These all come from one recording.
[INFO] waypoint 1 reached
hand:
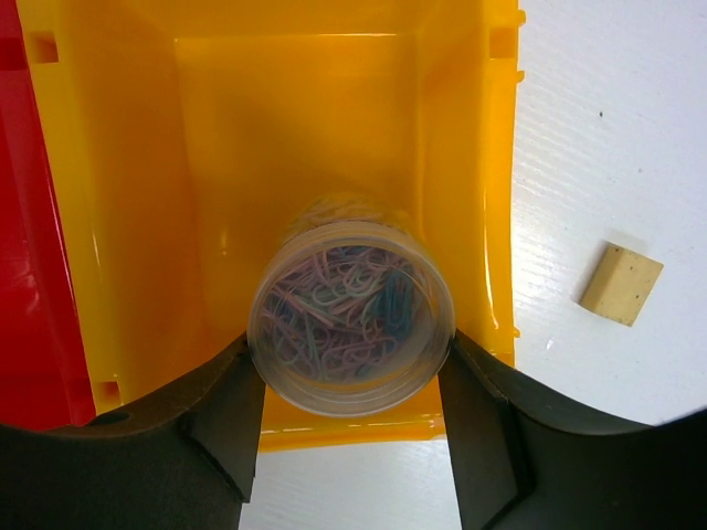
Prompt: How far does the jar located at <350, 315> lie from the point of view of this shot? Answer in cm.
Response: It's roughly 12.2 cm from the lens.

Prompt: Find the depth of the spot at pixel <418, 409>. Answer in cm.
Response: 17.1 cm.

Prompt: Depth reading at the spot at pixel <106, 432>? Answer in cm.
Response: I'd estimate 6.2 cm.

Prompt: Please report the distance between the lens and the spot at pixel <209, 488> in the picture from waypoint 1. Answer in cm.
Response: Maybe 8.3 cm.

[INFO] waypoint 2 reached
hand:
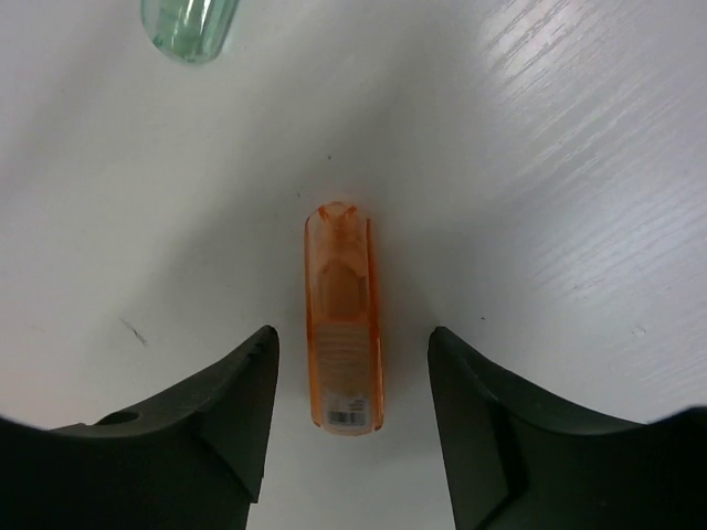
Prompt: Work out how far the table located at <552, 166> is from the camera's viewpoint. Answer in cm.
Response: It's 12.4 cm away.

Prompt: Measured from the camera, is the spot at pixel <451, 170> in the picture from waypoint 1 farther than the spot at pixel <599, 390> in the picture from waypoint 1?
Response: nope

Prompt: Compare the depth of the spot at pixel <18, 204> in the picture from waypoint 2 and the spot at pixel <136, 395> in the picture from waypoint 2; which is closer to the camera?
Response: The spot at pixel <18, 204> in the picture from waypoint 2, I think.

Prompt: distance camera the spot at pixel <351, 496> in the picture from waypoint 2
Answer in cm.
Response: I'd estimate 18.7 cm.

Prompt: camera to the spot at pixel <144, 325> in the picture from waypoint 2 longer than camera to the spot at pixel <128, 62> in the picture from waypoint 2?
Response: yep

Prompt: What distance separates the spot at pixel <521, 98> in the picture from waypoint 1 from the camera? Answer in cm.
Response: That's 18.5 cm.

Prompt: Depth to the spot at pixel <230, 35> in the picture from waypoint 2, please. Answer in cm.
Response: Around 12.3 cm.

